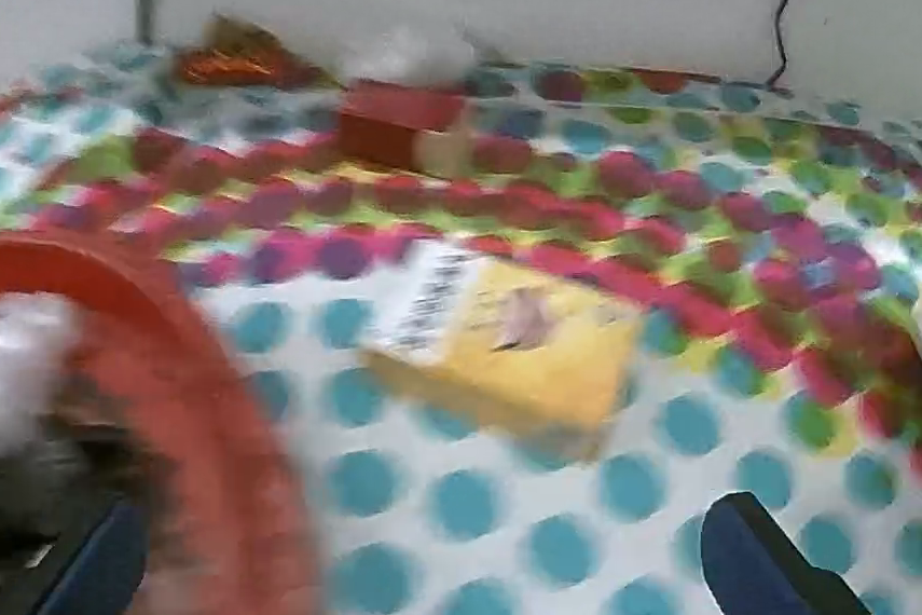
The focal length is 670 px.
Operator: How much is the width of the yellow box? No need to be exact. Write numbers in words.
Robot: Six centimetres
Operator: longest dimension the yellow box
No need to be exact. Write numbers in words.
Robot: Eight centimetres
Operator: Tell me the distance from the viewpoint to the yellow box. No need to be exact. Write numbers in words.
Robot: Twenty-one centimetres
